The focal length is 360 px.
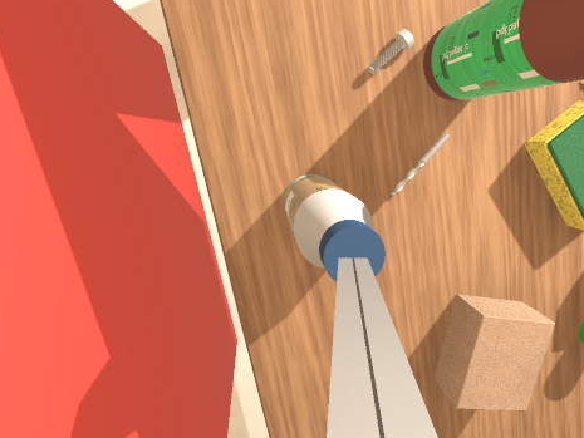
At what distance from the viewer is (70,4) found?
0.541 m

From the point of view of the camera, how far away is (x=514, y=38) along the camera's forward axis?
0.184 metres

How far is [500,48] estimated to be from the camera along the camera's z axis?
0.197m

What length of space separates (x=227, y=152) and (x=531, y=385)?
353 mm

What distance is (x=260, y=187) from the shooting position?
12.00 inches

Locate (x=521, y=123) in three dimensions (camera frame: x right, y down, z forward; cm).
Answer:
(21.3, -8.9, 31.1)

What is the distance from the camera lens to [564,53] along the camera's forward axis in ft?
0.531

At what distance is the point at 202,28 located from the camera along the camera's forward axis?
0.902 feet

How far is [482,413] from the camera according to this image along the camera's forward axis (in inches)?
14.99

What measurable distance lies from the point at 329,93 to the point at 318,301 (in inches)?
7.23

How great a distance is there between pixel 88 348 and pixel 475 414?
1.387ft

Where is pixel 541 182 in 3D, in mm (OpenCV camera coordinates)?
(244, -36, 326)

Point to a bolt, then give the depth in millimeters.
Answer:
(393, 49), 278 millimeters

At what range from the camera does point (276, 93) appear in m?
0.289

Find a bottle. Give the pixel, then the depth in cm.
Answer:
[323,216], 19.0 cm

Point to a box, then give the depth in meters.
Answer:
[492, 353], 0.309 meters
